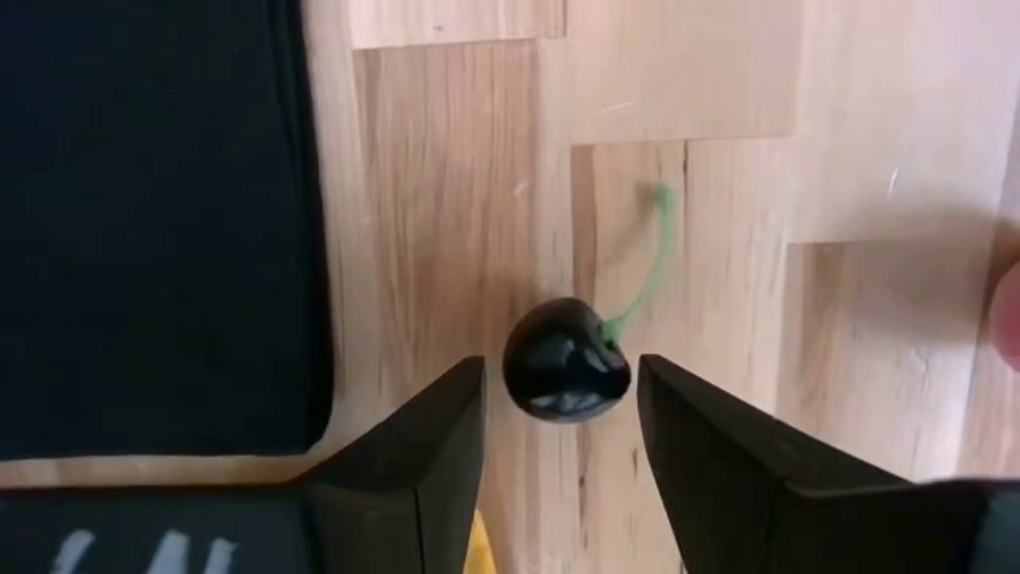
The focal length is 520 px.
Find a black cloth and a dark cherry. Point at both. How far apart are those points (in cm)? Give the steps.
Black cloth: pixel (168, 361), depth ≈ 10.7 cm
Dark cherry: pixel (564, 367), depth ≈ 10.0 cm
Gap across the image ≈ 8.2 cm
Depth gap = 10.7 - 10.0 = 0.7 cm
Straight-line distance = sqrt(gap across the image^2 + depth gap^2) = sqrt(8.2^2 + 0.7^2) = 8.2 cm
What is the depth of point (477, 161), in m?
0.109
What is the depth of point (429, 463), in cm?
6.4
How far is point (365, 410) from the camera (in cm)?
12.4
